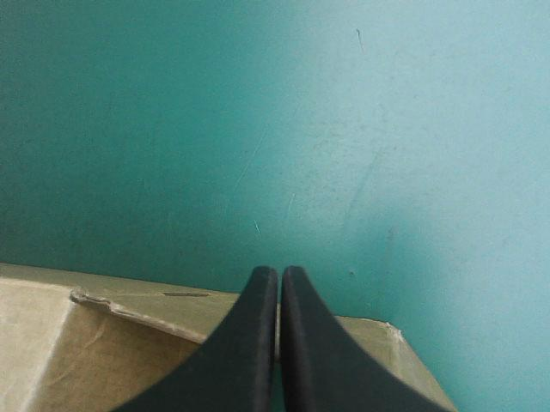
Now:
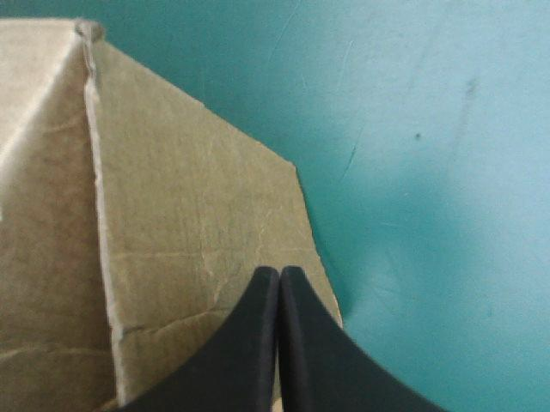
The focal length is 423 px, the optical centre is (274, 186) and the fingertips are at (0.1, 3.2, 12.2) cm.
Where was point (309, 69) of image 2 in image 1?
[261, 215]
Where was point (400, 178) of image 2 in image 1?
[340, 310]
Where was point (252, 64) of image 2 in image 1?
[212, 210]
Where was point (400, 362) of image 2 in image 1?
out of view
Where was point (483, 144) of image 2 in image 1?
[403, 281]
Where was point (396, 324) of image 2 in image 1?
out of view
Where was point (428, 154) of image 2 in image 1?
[360, 289]
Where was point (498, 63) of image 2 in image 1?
[409, 216]
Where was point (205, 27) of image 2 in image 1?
[171, 176]
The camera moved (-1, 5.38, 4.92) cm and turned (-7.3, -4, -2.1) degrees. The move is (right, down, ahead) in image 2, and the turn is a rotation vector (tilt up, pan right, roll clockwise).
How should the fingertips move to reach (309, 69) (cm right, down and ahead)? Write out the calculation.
Same point in image 1: (261, 215)
Lens distortion: small
With the camera's turn undone = (261, 215) rotated by (7.3, 4, 2.1) degrees = (291, 161)
Shift in y = 161 - 69 = 92 px
Pixels from centre = 161 - 186 = -25 px
Depth = (focal length * move down - pixels from centre * move ahead) / shift = (423 * 5.38 - (-25) * 4.92) / 92 = (2275.74 - (-123)) / 92 = 2398.74 / 92 = 26.1 cm
Right of the camera = (x - centre x) * depth / focal length = (309 - 274) * 26.1 / 423 = 2.2 cm
Down from the camera = (y - centre y) * depth / focal length = (69 - 186) * 26.1 / 423 = -7.2 cm
Offset = (right, down, depth) - fingertips = (2.2, -7.2, 26.1) - (0.1, 3.2, 12.2) = (2.1, -10.4, 13.9) cm
If I closed now, would that point be between the fingertips? no
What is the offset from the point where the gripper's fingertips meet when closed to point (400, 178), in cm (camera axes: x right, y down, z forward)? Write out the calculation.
Same point in image 1: (340, 310)
Lens distortion: small
With the camera's turn undone = (340, 310) rotated by (7.3, 4, 2.1) degrees = (365, 257)
Shift in y = 257 - 178 = 79 px
Pixels from centre = 257 - 186 = 71 px
Depth = (focal length * move down - pixels from centre * move ahead) / shift = (423 * 5.38 - 71 * 4.92) / 79 = (2275.74 - 349.32) / 79 = 1926.42 / 79 = 24.4 cm
Right of the camera = (x - centre x) * depth / focal length = (400 - 274) * 24.4 / 423 = 7.3 cm
Down from the camera = (y - centre y) * depth / focal length = (178 - 186) * 24.4 / 423 = -0.5 cm
Offset = (right, down, depth) - fingertips = (7.3, -0.5, 24.4) - (0.1, 3.2, 12.2) = (7.2, -3.7, 12.2) cm
If I closed now, would that point be between the fingertips? no
